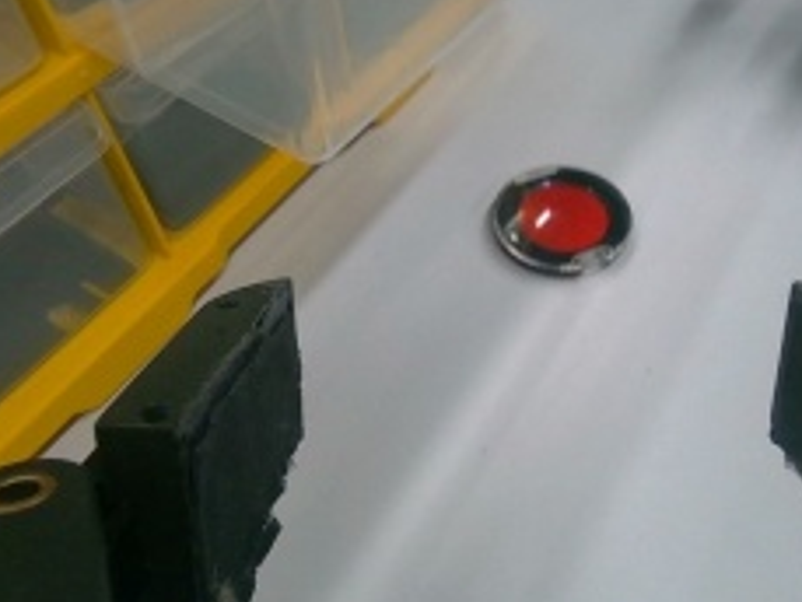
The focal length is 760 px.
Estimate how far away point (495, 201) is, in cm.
34.4
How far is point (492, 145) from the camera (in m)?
0.378
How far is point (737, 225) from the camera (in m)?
0.344
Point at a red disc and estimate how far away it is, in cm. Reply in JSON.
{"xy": [562, 211], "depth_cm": 33.9}
